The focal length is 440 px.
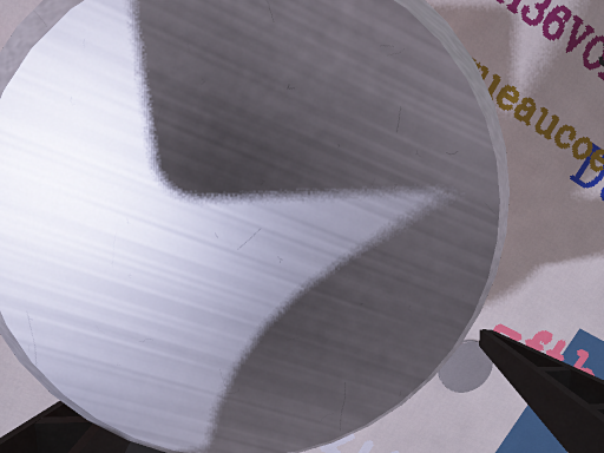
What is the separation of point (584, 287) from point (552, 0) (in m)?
0.122

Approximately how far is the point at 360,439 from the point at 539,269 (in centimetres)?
11.0

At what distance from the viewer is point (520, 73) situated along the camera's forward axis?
0.556 ft

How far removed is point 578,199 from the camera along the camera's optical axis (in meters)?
0.186

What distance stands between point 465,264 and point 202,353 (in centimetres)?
3.8

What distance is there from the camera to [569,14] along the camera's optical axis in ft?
0.547

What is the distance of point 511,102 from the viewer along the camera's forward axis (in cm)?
17.2

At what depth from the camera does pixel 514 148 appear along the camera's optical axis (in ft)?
0.579

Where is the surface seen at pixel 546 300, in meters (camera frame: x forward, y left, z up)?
(0.196, -0.110, -0.033)

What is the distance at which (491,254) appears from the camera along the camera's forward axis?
0.202ft

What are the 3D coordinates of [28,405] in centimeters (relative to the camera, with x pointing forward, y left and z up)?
(17.2, 10.7, -7.0)

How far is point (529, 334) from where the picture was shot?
199 millimetres

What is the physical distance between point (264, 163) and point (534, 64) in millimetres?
159

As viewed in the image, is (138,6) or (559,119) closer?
(138,6)

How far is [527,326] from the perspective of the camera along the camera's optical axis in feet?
0.648

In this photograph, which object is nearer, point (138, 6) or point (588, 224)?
point (138, 6)

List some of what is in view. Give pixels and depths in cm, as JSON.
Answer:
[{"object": "can", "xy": [243, 212], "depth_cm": 5.5}, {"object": "coin", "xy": [466, 368], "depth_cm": 19.6}]
